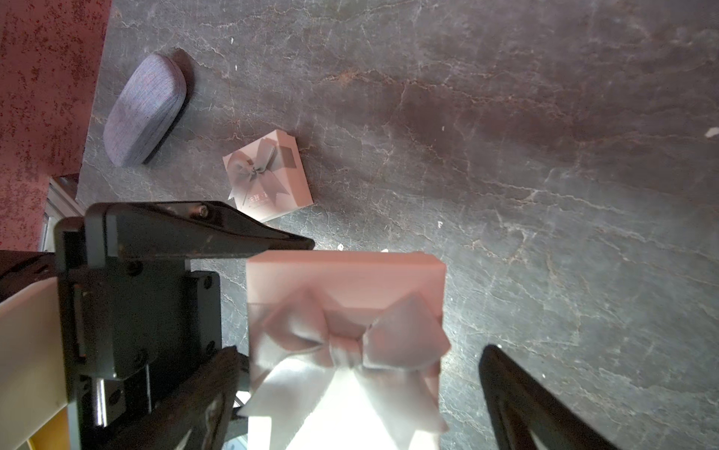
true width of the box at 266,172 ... 8 cm
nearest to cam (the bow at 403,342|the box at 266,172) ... the bow
